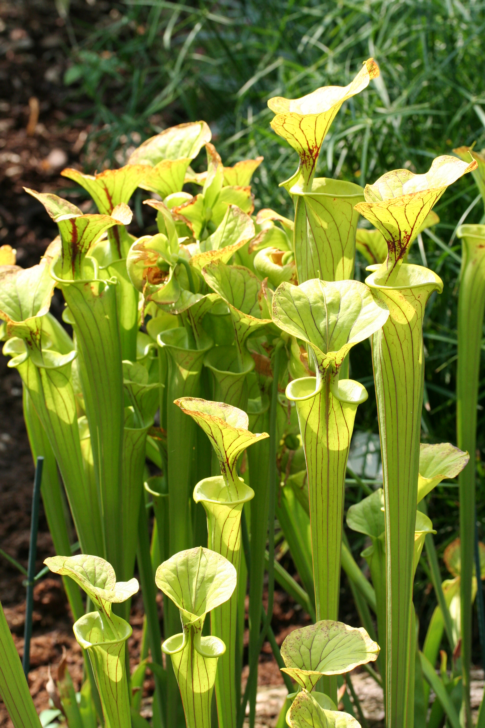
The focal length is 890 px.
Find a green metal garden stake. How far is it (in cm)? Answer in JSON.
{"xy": [33, 564], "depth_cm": 109.7}
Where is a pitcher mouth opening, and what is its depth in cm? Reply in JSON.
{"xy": [406, 277], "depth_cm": 78.0}
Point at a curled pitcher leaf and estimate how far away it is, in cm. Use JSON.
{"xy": [314, 118], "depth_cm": 80.1}
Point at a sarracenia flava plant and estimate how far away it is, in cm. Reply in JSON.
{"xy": [328, 410], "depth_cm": 77.4}
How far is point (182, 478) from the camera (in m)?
0.93
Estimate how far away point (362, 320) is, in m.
0.76
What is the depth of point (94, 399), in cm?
93.6
